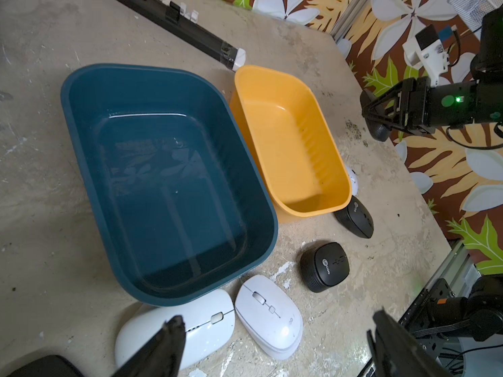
**Question:** What's the horizontal offset of the dark blue plastic tub seen at column 183, row 210 from the tool tip in this view?
**Answer:** From here, 0.125 meters left.

**Question:** to reach the yellow plastic tub seen at column 273, row 104 the gripper should move how much each direction in its frame
**Answer:** Approximately 0.019 meters left, 0.042 meters up and 0.400 meters forward.

**Question:** In this picture, the white mouse seen at column 267, row 311 is left of the gripper or right?
**Answer:** Left, judging by the image.

**Question:** Would the dark blue plastic tub seen at column 183, row 210 remain out ahead of the end effector after it moves 0.3 meters forward? Reply YES or NO.
**Answer:** NO.

**Question:** How far is the white mouse seen at column 267, row 311 in front of your fingers, counting only the gripper's forward direction?
**Answer:** Close to 0.118 meters.

